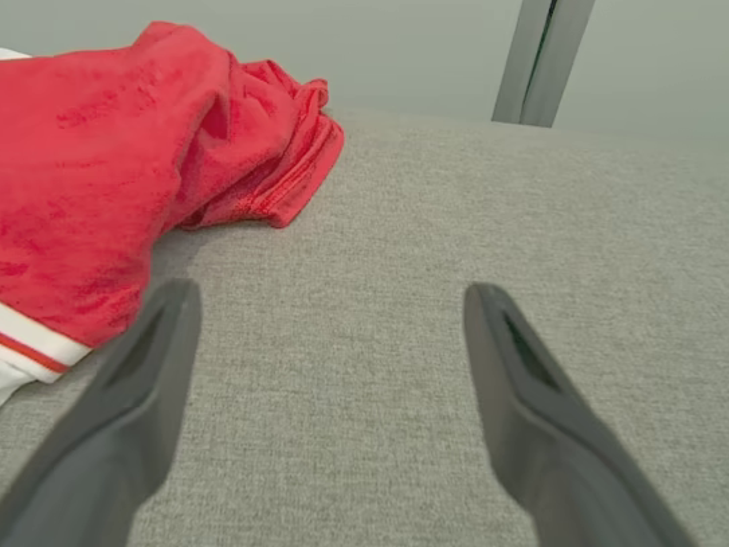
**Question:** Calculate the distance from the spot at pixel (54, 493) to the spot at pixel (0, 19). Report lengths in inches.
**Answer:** 31.1 in

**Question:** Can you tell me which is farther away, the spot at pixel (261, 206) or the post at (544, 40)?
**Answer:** The post at (544, 40)

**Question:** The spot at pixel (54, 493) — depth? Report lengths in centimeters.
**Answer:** 6.7 cm

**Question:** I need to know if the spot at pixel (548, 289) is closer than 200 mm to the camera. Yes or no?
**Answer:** No

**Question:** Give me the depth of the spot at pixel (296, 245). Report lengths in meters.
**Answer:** 0.298 m

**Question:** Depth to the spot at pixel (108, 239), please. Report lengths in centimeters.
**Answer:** 22.5 cm

